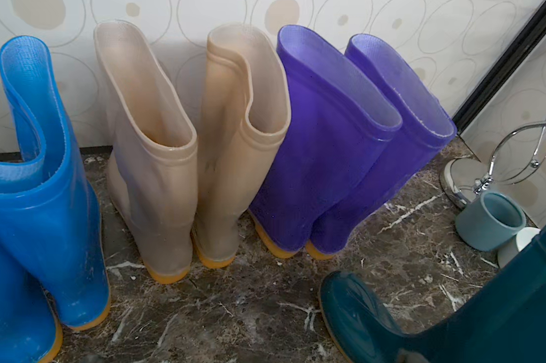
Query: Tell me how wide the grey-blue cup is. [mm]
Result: 103 mm
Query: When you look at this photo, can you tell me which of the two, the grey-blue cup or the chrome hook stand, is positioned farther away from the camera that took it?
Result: the chrome hook stand
